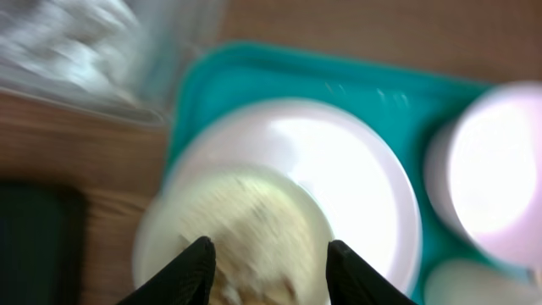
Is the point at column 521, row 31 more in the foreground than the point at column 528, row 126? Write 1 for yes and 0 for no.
0
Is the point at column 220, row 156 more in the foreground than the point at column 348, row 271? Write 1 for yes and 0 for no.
0
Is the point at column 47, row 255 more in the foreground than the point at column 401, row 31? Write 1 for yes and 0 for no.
1
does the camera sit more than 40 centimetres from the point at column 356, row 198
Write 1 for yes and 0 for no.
0
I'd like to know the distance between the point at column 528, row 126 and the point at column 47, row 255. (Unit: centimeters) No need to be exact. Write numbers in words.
Thirty-four centimetres.
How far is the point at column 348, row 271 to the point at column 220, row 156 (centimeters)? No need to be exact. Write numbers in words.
Fifteen centimetres.
